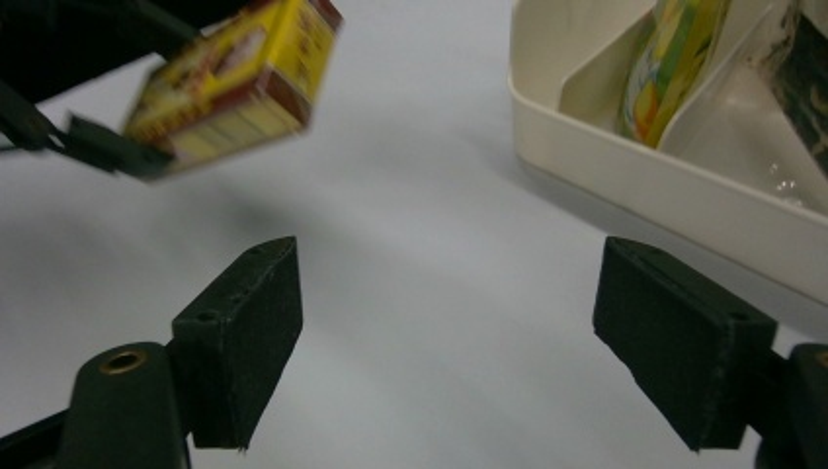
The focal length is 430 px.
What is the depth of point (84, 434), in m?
0.050
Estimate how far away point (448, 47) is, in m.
0.361
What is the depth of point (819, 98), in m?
0.189
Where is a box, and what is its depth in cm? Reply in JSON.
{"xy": [229, 96], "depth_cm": 15.2}
